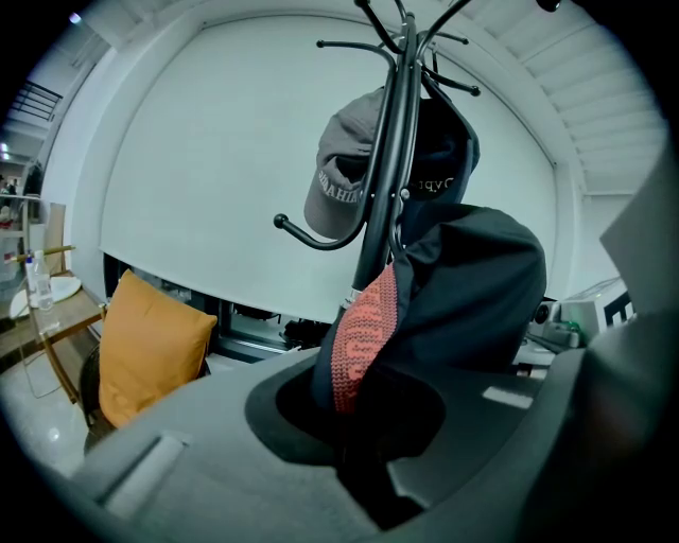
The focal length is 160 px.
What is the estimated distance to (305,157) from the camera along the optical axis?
48.0 centimetres

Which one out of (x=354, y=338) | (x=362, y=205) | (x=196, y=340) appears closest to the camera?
(x=354, y=338)

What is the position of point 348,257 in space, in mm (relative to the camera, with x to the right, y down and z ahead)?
(31, -44, 551)

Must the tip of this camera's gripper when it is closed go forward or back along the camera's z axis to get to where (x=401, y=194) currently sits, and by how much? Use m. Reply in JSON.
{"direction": "forward", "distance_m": 0.036}

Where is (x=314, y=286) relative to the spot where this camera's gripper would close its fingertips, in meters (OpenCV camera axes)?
(-0.095, 0.006, 0.439)

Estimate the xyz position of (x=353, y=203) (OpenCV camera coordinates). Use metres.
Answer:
(0.021, -0.097, 0.221)

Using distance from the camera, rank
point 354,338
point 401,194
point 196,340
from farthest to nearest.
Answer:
point 196,340 → point 401,194 → point 354,338

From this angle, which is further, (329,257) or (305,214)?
(329,257)

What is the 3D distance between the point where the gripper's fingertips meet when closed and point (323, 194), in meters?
0.217

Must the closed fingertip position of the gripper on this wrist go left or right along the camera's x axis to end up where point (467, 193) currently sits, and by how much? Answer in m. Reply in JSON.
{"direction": "right", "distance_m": 0.567}

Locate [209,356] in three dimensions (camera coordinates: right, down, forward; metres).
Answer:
(-0.638, 0.428, 0.599)

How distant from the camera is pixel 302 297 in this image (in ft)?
1.799

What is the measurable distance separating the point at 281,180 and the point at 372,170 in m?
0.435

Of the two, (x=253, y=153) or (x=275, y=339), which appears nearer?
(x=253, y=153)

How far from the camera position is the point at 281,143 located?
46.2 cm

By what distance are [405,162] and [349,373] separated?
7.64 inches

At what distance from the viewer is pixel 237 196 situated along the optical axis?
1.544 ft

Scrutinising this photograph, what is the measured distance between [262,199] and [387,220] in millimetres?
485

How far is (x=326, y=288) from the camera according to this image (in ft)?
1.824

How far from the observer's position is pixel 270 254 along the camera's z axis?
0.513m

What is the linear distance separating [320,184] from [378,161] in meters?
0.092

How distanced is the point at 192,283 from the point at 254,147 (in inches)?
21.86

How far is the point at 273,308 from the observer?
0.539 metres

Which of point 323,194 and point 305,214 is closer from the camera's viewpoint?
point 323,194

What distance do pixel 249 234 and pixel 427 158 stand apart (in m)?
0.531

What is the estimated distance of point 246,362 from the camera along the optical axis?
0.661 m

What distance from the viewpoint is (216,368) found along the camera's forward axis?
559 millimetres
